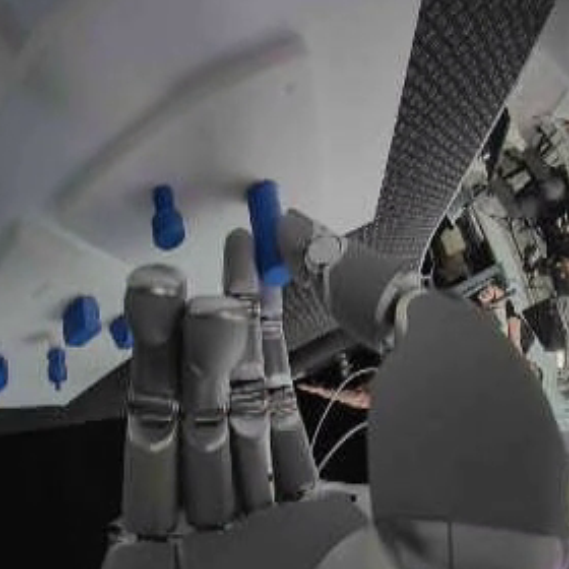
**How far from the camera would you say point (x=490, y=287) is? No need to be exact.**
roughly 115cm

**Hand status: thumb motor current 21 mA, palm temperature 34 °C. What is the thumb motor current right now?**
21 mA

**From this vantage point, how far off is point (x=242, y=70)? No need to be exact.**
roughly 9cm

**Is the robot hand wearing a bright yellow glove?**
No, there is no yellow glove on the hand.

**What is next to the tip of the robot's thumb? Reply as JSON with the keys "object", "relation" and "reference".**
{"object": "blue cylinder", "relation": "next to", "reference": "tip of the robot's thumb"}

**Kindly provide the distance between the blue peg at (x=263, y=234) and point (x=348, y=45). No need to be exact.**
roughly 7cm

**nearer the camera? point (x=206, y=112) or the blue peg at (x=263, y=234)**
point (x=206, y=112)

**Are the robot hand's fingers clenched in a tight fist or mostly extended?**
Mostly extended

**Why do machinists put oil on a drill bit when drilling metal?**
The oil cools the bit and reduces friction, so it cuts better and lasts longer.

